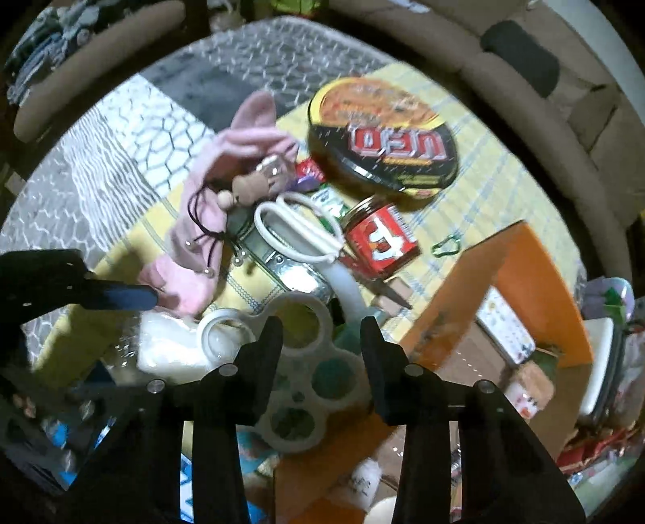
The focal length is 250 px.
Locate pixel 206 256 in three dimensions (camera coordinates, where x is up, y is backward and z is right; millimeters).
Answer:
(2, -168, -83)

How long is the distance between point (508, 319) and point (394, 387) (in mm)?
231

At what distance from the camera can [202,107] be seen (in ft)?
0.830

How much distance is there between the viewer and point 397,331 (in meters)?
0.213

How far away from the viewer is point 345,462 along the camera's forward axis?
0.107 meters

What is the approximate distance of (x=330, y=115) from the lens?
0.207 metres

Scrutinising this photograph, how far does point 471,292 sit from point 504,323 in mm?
113

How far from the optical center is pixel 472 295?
154 millimetres

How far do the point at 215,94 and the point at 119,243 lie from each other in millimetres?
228

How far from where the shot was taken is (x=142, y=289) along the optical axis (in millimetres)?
122

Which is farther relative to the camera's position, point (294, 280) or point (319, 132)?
point (319, 132)

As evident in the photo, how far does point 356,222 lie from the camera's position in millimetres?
196

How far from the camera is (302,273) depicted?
0.573ft

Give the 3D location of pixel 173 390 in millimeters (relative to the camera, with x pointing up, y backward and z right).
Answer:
(-46, -68, -52)

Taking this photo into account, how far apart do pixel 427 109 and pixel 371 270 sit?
0.211 meters

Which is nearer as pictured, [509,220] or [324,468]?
[324,468]

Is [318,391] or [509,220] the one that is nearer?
[318,391]
